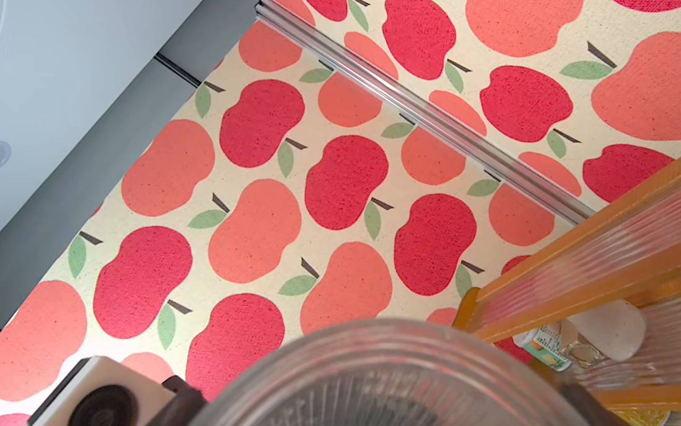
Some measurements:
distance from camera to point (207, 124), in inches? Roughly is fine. 33in
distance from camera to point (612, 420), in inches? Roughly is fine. 3in
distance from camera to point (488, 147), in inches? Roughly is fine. 31in
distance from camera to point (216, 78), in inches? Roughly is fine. 34in
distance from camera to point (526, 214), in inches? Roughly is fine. 31in
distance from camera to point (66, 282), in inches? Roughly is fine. 31in
